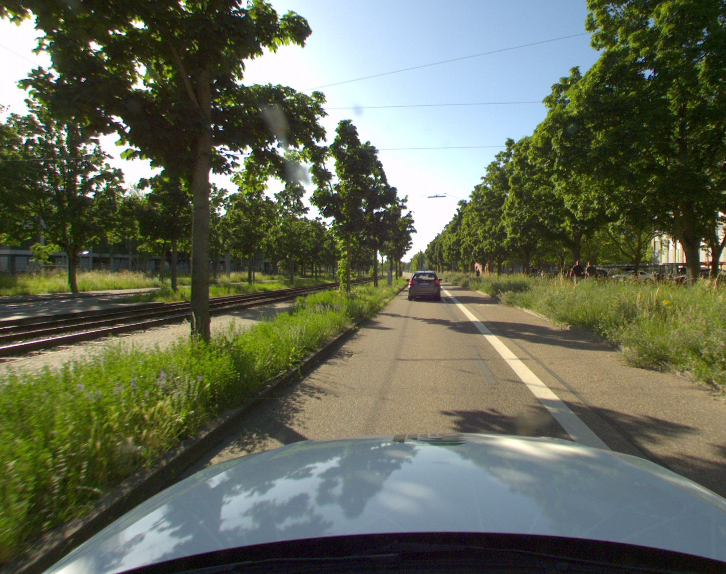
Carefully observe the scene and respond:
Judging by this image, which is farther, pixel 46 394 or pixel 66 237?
pixel 66 237

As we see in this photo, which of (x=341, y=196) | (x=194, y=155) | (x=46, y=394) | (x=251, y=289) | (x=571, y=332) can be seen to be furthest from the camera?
(x=251, y=289)

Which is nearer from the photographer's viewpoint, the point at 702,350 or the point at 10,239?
the point at 702,350

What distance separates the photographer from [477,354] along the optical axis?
7741 millimetres

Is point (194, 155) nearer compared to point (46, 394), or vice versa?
point (46, 394)

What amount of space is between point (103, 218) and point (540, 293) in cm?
3387

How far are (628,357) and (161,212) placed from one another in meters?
23.8

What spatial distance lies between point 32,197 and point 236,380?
3293cm

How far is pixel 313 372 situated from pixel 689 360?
5313mm

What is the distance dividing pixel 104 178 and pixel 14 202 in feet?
34.4

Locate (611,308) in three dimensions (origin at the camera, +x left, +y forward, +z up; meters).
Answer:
(-5.86, 9.50, -0.51)

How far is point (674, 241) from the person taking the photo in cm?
1708

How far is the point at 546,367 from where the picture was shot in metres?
6.38

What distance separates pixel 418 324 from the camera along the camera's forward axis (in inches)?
482

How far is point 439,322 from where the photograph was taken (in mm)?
12672

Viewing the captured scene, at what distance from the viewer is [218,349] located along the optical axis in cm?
584

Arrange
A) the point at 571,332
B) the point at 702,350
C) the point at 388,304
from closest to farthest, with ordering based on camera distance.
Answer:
the point at 702,350, the point at 571,332, the point at 388,304

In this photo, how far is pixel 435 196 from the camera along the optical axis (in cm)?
3709

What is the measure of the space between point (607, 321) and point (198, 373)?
26.6 ft

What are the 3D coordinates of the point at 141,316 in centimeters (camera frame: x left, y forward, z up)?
(772, 1692, -99)

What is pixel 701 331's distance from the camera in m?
5.73

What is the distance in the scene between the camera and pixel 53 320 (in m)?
15.9

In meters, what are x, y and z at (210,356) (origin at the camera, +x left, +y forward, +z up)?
(1.86, 5.87, -0.86)
